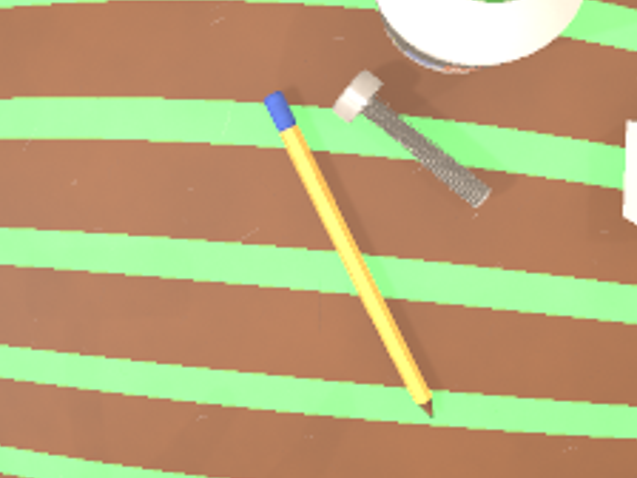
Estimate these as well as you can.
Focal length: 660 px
> depth from camera for the surface at <268, 180>
Use a full sentence.
The depth of the surface at <268, 180> is 0.254 metres.
> Find the distance between the surface at <112, 445> and the camera. Use a full sentence.
The distance from the camera to the surface at <112, 445> comes out to 0.291 metres.
> Tell me: the surface at <21, 126> or the bolt @ <362, 101>, which is nearer the camera? Use a full sentence.
For the surface at <21, 126> versus the bolt @ <362, 101>, closer to the camera is the bolt @ <362, 101>.
> Next: the surface at <291, 470> or the surface at <484, 140>, which is closer to the camera? Use a full sentence.
In the depth comparison of the surface at <291, 470> and the surface at <484, 140>, the closer one is the surface at <484, 140>.
> How far into the scene is the pencil @ <348, 248>, counting from the camera? Use a full sentence.
In this image, the depth of the pencil @ <348, 248> is roughly 0.249 metres.
> Is the surface at <499, 442> less than 0.6 metres away from where the picture was taken? Reply YES or NO.
YES
> Camera-to-surface at <166, 331> range? Use a full sentence.
The camera sees the surface at <166, 331> at a depth of 0.274 metres.
